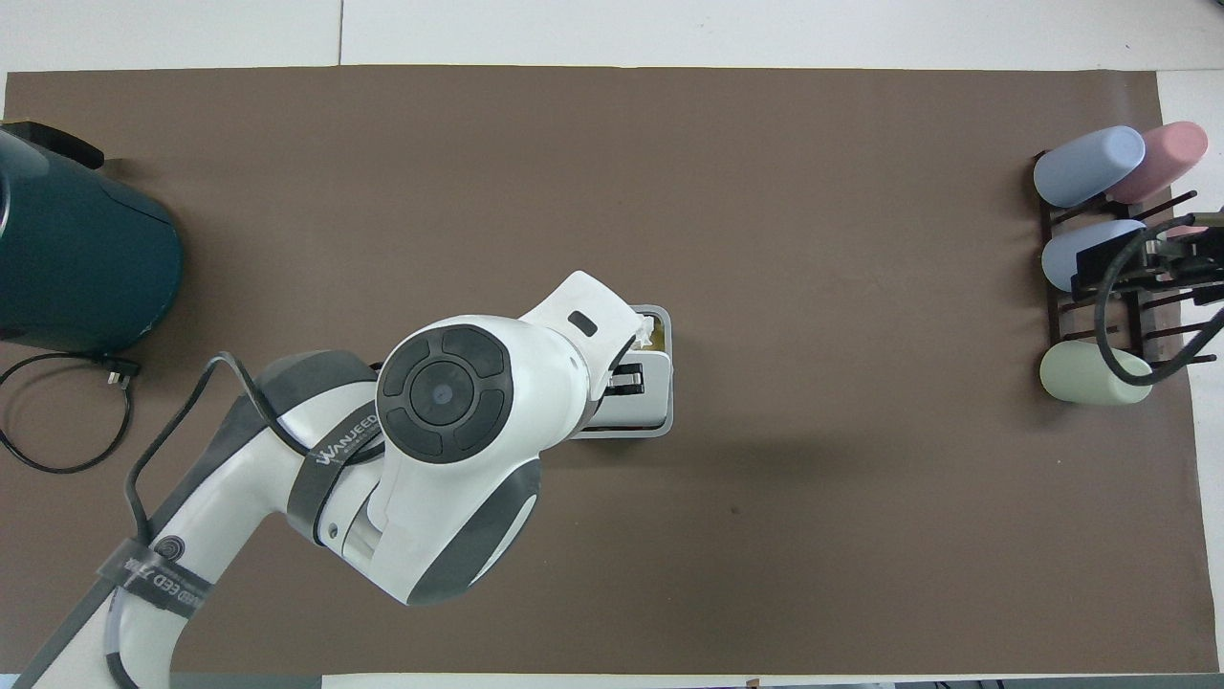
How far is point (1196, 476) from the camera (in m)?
0.840
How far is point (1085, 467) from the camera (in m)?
0.840
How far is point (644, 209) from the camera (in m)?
0.879
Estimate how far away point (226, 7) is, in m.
0.919
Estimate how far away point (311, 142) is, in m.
0.886
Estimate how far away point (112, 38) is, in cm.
91.8
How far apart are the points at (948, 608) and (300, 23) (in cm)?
115.7
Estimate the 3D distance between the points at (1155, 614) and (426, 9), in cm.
123.8
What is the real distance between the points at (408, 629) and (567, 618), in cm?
19.8
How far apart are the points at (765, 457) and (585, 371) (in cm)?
47.1
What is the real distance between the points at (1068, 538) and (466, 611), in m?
0.770
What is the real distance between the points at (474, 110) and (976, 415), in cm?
77.5
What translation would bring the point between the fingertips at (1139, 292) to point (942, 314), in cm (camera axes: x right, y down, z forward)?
2.5, 0.1, 34.9
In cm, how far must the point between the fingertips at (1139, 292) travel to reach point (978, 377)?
36.1
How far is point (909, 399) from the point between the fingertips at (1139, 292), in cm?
36.2
